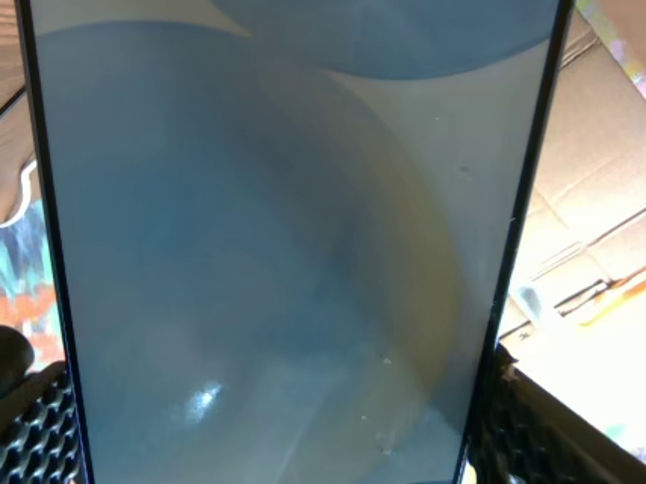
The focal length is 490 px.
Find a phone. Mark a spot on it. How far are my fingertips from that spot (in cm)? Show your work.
Where the fingertips would meet: pixel (250, 386), depth: about 9.5 cm
Phone: pixel (292, 85), depth: about 7.3 cm
Ahead = object depth - fingertip depth = 7.3 - 9.5 = -2.2 cm
Right of the fingertips: about 0.6 cm
Down from the fingertips: about -5.3 cm
Distance = sqrt(ahead^2 + right^2 + down^2) = sqrt((-2.2)^2 + 0.6^2 + (-5.3)^2) = 5.8 cm
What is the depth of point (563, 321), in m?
1.001
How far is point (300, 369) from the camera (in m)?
0.087
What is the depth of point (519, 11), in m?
0.068
